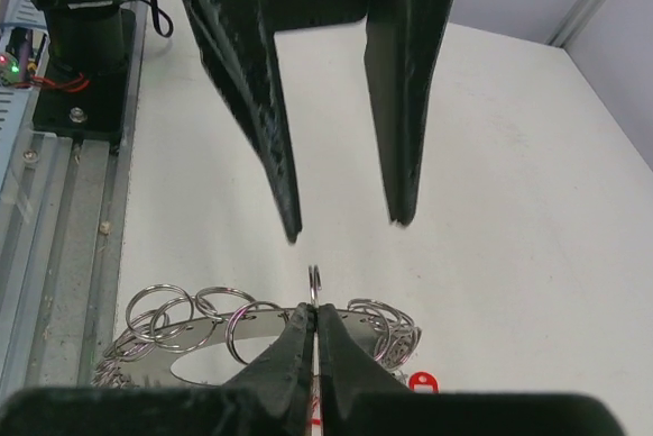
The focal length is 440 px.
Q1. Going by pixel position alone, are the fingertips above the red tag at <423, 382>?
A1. Yes.

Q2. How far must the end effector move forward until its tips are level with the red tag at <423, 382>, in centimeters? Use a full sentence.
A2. Projected onto the approach axis, the distance from the fingertips to the red tag at <423, 382> comes to 6.3 cm.

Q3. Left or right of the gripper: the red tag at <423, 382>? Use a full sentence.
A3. Aligning the TCP with the red tag at <423, 382> requires a shift to the right.

